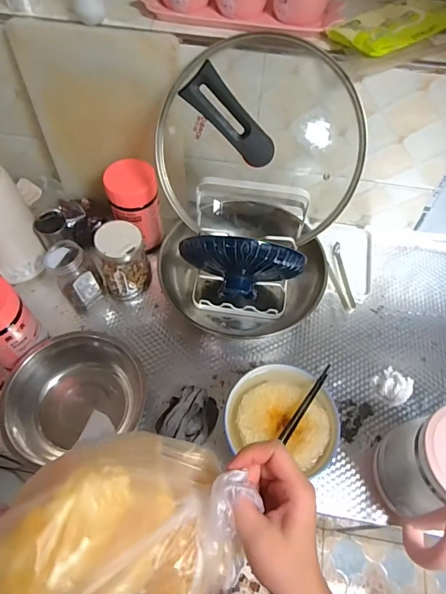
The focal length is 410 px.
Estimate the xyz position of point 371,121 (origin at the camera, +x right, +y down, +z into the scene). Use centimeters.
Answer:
(25.3, -30.0, 69.7)

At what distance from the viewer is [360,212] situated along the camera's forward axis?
2.874 feet

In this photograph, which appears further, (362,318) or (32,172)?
(32,172)

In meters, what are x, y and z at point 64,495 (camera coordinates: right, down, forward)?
(-0.102, 0.128, 0.264)

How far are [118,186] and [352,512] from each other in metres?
0.675

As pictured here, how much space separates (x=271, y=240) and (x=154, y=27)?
381 mm

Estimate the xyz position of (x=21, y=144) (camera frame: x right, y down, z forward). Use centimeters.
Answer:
(-42.9, -32.4, 87.0)

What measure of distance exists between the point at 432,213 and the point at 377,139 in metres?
0.230

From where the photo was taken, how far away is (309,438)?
614 mm

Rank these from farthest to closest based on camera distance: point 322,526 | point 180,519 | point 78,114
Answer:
point 322,526 > point 78,114 > point 180,519

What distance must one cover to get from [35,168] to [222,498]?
0.843m

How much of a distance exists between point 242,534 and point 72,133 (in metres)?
0.771

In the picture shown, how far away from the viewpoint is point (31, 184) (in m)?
0.840

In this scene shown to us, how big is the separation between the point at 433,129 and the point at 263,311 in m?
0.433

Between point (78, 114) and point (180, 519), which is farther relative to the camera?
point (78, 114)

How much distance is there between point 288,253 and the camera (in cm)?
64.3

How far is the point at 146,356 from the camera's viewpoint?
0.769 m

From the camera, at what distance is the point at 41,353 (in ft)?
2.292

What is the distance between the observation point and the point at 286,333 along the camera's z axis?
796 millimetres

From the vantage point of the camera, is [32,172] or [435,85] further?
[32,172]

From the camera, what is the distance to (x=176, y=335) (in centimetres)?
79.7

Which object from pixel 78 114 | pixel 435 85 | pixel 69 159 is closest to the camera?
pixel 435 85

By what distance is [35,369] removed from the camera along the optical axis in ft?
2.286
